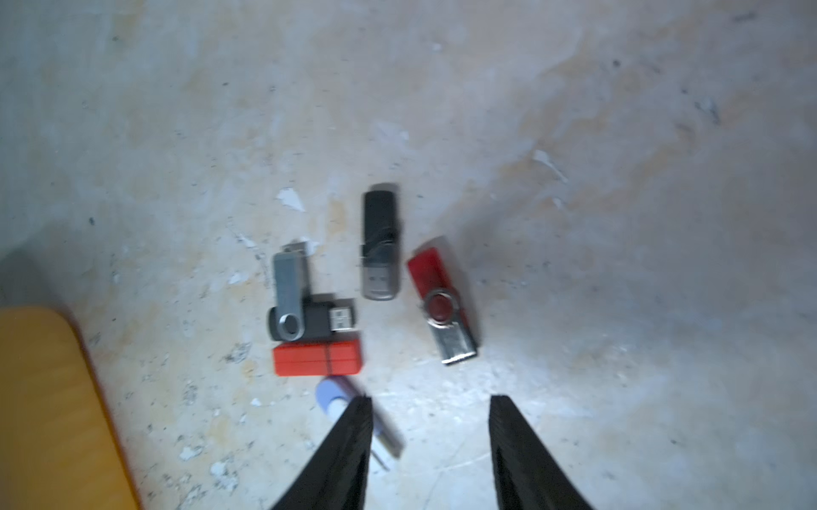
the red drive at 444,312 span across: 1.9 centimeters
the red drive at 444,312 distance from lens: 14.2 centimeters
